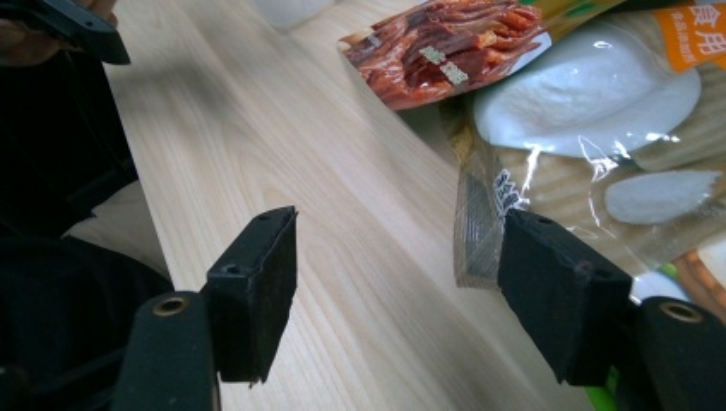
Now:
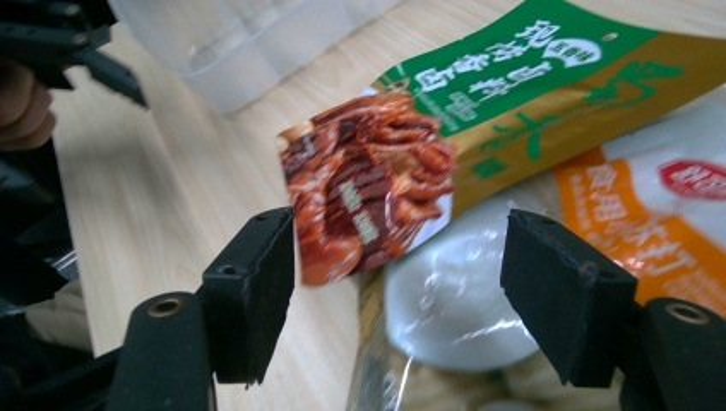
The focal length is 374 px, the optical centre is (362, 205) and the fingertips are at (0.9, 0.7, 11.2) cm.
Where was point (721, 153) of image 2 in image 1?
out of view
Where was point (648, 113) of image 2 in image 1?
out of view
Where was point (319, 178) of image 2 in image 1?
[391, 56]
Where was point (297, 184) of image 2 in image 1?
[367, 65]
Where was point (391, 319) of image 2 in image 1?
[494, 131]
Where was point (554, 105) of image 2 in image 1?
out of view
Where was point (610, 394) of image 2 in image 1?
out of view
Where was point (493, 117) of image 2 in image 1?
out of view
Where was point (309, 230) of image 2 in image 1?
[390, 88]
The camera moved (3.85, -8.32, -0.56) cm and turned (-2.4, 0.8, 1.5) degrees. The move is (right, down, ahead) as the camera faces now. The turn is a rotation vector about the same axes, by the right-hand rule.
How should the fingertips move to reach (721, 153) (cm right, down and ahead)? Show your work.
Same point in image 1: out of view, so can't triangulate
Depth ≈ 16.8 cm
Right of the camera ≈ 16.3 cm
Down from the camera ≈ -2.4 cm
Offset = (right, down, depth) - fingertips = (16.3, -2.4, 16.8) - (0.9, 0.7, 11.2) = (15.4, -3.1, 5.6) cm
Is that point where the fingertips would close? no
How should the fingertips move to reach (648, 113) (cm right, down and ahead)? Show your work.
Same point in image 1: out of view, so can't triangulate
Depth ≈ 17.2 cm
Right of the camera ≈ 13.3 cm
Down from the camera ≈ -4.3 cm
Offset = (right, down, depth) - fingertips = (13.3, -4.3, 17.2) - (0.9, 0.7, 11.2) = (12.4, -5.0, 6.0) cm
Is that point where the fingertips would close? no
